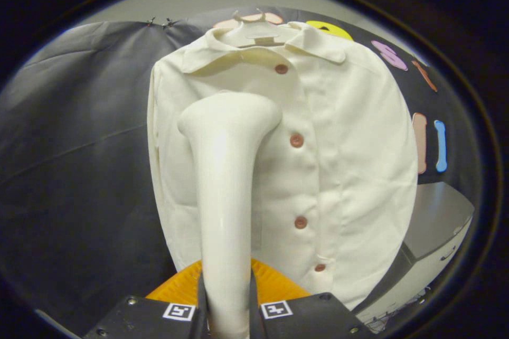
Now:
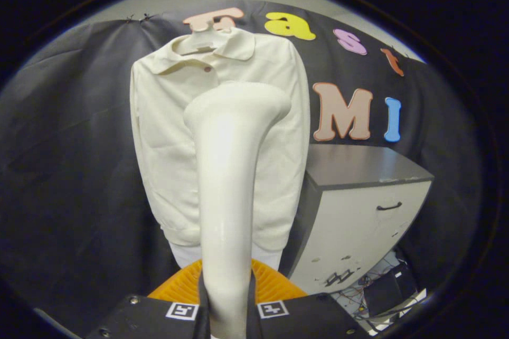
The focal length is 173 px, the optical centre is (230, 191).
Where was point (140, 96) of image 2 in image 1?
[162, 111]
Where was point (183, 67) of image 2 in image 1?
[237, 64]
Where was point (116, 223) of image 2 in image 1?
[131, 280]
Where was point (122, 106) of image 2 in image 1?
[142, 128]
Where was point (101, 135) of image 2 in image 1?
[110, 167]
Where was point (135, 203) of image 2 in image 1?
[157, 258]
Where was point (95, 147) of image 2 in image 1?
[103, 183]
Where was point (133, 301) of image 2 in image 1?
on the gripper
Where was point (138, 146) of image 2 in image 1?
[159, 195]
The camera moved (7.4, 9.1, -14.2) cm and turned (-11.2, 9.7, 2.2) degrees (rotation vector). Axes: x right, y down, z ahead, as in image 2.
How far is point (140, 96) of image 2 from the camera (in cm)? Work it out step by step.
Match in image 1: (162, 111)
Lens distortion: too large to triangulate
Estimated depth ≈ 29.6 cm
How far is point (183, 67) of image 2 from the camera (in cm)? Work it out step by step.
Match in image 1: (237, 64)
Lens distortion: too large to triangulate
Estimated depth ≈ 25.6 cm
